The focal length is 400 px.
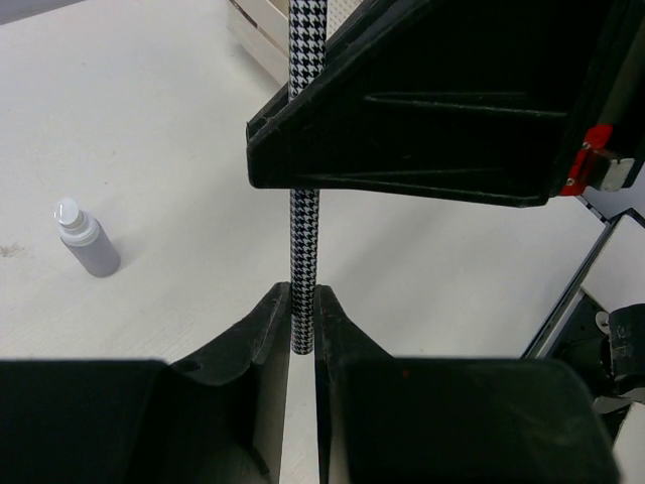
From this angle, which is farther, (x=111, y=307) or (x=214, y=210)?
(x=214, y=210)

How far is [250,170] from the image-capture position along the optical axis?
102 millimetres

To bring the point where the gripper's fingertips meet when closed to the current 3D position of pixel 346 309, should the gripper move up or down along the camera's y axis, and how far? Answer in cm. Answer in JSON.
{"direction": "down", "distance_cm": 4.9}

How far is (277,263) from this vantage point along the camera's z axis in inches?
16.78

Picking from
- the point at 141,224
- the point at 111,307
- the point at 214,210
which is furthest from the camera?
the point at 214,210

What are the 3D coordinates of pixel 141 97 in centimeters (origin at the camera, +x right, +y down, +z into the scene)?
(-21.0, -17.9, 46.4)

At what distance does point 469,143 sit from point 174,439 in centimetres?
9.2

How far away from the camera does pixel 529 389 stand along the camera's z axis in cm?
3.2

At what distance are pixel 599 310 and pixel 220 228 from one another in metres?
0.492

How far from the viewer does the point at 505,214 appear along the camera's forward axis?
542mm

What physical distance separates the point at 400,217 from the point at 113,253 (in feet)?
1.060

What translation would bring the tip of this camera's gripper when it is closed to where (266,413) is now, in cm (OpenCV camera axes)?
(-0.6, 1.9, -6.4)

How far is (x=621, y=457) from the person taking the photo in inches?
17.39

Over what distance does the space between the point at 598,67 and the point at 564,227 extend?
561mm

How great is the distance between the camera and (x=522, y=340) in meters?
0.470

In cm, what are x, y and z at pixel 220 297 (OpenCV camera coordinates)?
(-9.9, 5.0, 39.6)

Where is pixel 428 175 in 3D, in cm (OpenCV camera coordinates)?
(2.9, -1.9, 10.4)

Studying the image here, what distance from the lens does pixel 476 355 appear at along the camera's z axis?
1.460ft

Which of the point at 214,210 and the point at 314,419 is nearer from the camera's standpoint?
the point at 314,419

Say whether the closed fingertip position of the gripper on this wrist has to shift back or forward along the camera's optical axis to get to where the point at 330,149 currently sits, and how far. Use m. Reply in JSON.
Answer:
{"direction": "back", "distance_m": 0.048}

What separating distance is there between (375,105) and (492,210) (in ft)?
1.628

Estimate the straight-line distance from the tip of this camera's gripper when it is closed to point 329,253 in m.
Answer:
0.298

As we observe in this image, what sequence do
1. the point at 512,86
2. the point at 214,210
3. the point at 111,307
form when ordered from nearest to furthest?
the point at 512,86
the point at 111,307
the point at 214,210

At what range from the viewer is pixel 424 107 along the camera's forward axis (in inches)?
3.74

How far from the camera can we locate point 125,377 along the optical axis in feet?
0.109

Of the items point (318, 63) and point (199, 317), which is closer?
point (318, 63)

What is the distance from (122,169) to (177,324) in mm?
181
